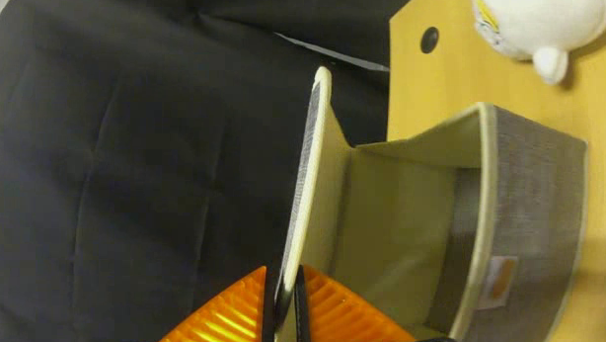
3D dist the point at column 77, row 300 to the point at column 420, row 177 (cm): 100.5
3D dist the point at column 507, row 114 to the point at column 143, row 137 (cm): 93.2
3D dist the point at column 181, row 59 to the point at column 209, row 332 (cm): 102.8
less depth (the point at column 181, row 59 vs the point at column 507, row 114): point at column 507, row 114
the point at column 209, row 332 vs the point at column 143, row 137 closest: point at column 209, row 332
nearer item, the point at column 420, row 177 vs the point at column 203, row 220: point at column 420, row 177
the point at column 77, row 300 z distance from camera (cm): 73.5
